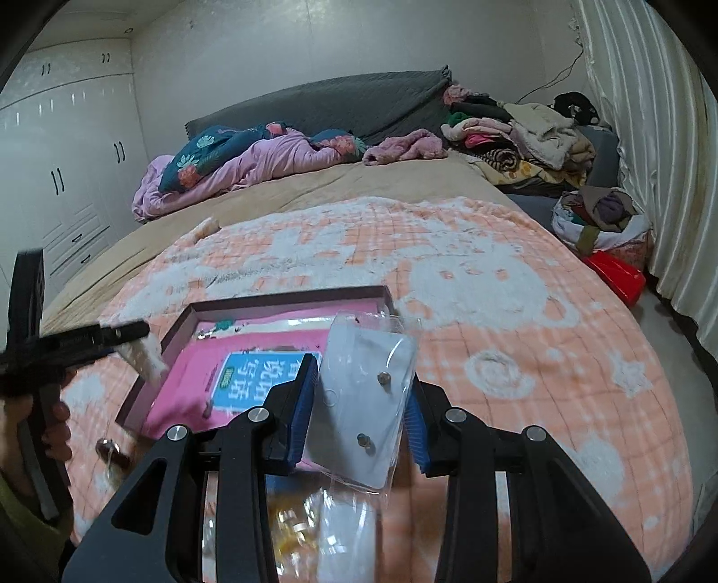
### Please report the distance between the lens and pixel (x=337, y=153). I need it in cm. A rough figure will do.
136 cm

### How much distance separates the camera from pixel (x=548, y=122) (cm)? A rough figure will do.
105 cm

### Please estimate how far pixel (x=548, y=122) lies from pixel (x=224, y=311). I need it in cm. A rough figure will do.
177 cm

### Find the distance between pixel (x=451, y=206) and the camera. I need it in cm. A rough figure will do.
63 cm

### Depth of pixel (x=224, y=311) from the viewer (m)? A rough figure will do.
0.38 m

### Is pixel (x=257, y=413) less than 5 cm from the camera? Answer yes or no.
no

